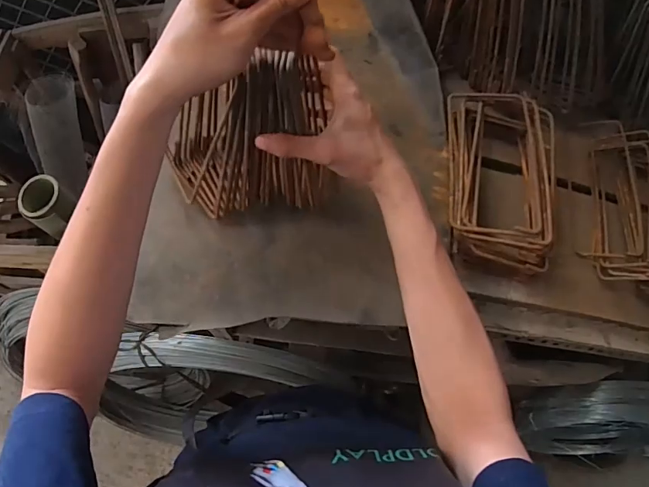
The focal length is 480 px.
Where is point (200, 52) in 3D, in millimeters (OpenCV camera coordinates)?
(-69, -117, 263)

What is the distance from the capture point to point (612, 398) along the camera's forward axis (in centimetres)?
75.0

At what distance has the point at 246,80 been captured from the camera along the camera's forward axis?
345 mm

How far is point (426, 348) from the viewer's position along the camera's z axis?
399 mm

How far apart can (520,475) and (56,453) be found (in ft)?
1.042

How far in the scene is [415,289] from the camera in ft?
1.330

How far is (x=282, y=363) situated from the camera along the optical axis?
0.913m

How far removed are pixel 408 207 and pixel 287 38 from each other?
0.172m

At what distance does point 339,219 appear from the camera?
52.4 cm

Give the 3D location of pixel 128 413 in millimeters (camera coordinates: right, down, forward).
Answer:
(-519, 453, 1142)

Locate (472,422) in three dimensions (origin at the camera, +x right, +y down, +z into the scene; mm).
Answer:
(125, 140, 356)

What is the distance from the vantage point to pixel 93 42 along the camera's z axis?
3.138ft

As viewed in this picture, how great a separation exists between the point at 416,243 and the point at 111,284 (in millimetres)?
247

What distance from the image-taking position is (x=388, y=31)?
2.051ft

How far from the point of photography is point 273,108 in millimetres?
370
